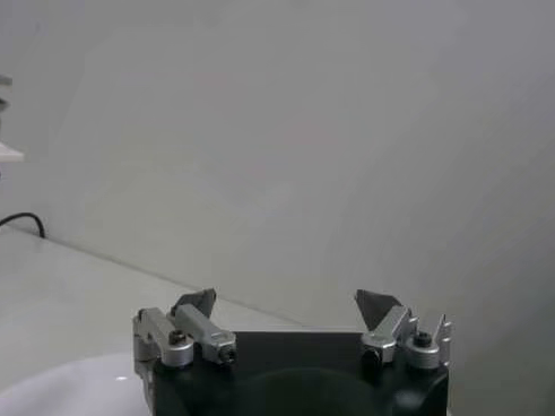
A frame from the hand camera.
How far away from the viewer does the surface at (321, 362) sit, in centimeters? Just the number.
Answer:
14.6
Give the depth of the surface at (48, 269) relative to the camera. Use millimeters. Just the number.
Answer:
508
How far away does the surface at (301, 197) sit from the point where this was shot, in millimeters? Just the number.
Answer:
553
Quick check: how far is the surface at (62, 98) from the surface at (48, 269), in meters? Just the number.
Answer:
0.269
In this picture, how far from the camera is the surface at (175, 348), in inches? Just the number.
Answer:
5.4
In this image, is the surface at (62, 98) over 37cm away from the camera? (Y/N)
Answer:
Y.
